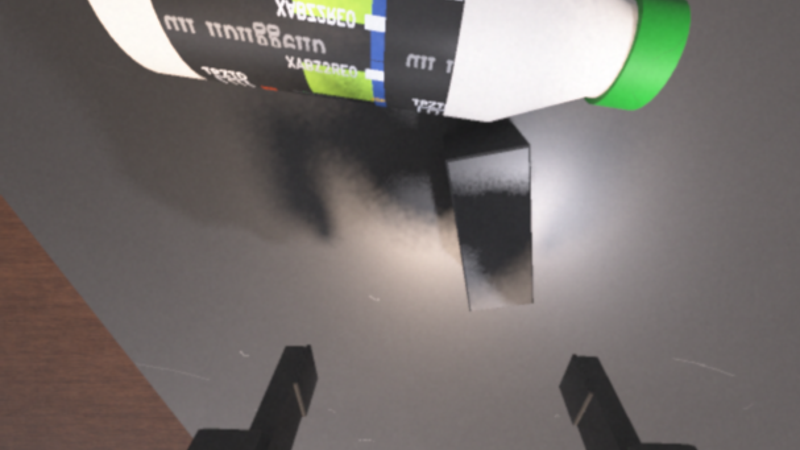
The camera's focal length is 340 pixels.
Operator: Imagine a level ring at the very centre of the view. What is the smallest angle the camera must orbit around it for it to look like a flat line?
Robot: About 61 degrees.
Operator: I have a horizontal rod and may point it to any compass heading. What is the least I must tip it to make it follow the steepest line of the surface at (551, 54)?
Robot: About 23 degrees.
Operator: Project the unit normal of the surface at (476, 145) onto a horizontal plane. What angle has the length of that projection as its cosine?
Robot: About 0 degrees.
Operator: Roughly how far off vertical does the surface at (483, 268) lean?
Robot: About 90 degrees.
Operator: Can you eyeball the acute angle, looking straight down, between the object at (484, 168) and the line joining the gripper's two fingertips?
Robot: About 77 degrees.
